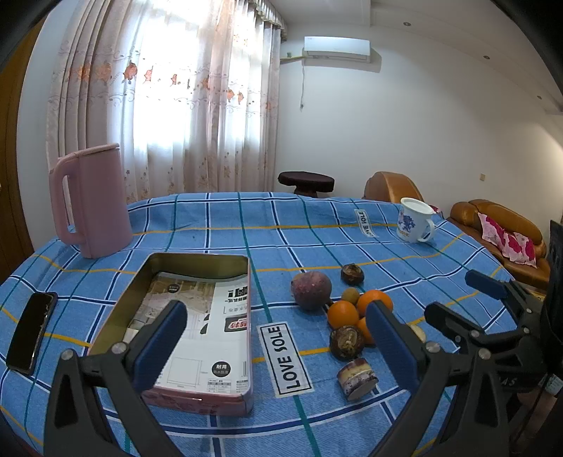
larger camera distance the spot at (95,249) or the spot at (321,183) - the spot at (321,183)
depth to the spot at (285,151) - 8.5 feet
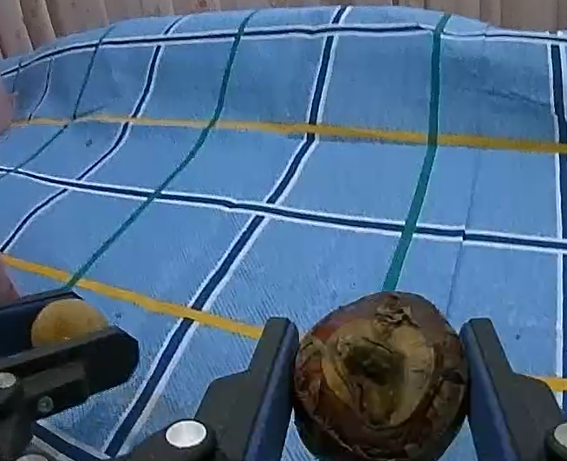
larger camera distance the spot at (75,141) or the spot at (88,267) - the spot at (75,141)
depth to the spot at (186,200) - 1.0 feet
